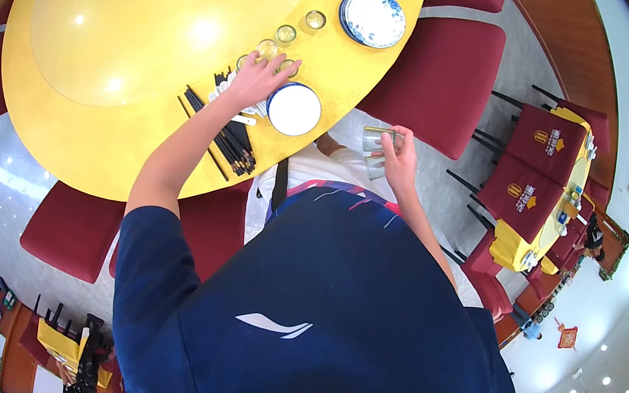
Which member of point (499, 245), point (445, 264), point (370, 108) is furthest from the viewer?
point (499, 245)

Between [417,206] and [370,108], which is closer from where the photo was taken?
[417,206]

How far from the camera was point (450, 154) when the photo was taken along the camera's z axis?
53.6 centimetres

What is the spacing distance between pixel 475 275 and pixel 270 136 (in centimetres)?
219.4

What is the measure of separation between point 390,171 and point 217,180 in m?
0.455

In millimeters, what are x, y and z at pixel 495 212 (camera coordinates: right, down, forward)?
(1246, 100, 1324)

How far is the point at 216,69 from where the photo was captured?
1.617ft

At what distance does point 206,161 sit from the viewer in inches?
23.35

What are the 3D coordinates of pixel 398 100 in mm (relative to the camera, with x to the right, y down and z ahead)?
(236, -271, 619)

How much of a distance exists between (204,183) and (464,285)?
12.529 ft

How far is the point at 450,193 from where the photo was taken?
73.78 inches

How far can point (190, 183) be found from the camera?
616 millimetres

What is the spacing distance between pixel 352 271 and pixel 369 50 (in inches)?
21.80

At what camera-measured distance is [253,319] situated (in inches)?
6.62

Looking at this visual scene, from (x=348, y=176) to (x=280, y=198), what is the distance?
0.171 m

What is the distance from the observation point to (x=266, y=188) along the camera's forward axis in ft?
1.968

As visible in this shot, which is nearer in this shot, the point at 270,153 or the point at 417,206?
the point at 417,206

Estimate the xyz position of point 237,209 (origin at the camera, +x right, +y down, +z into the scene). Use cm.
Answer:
(-29.1, 4.7, 88.2)

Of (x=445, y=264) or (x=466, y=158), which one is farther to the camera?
(x=466, y=158)

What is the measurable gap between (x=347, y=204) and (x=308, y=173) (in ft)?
0.678

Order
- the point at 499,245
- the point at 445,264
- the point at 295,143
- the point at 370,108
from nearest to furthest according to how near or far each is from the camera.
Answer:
the point at 445,264, the point at 295,143, the point at 370,108, the point at 499,245

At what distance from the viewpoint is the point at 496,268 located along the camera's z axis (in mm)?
2076

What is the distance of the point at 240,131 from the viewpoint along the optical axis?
1.915ft
